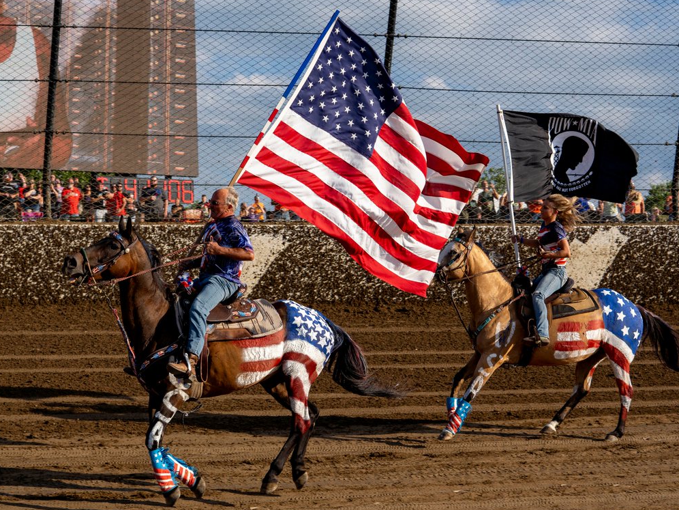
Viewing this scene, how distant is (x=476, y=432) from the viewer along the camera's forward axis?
9.38m

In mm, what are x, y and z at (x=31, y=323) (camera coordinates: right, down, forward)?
(-4910, 1096, 13673)

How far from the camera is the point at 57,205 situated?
14.5 metres

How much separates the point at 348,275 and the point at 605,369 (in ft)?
15.8

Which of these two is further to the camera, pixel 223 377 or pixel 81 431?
pixel 81 431

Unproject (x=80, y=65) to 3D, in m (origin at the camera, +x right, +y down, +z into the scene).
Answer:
(-4.35, -3.18, 14.43)

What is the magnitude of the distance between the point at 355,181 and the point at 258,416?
3250 millimetres

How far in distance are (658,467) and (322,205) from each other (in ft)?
13.3

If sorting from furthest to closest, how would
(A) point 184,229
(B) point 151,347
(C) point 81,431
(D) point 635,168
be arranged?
(A) point 184,229 → (D) point 635,168 → (C) point 81,431 → (B) point 151,347

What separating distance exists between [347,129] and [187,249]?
2000 millimetres

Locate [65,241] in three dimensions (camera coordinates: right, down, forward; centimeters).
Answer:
(-454, -23, 1425)

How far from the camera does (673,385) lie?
38.1 feet

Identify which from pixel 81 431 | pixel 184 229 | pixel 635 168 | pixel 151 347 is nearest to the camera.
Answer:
pixel 151 347

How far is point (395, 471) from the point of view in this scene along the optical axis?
7.89 metres

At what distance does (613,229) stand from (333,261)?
17.1ft

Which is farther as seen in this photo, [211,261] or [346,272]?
[346,272]

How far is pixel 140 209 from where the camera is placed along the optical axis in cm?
1456

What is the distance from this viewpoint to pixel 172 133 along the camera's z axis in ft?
46.5

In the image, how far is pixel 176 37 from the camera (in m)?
14.5

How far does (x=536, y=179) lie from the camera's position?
12067mm

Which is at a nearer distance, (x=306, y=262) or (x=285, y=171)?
(x=285, y=171)

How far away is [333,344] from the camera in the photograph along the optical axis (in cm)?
812

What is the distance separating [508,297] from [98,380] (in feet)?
18.0
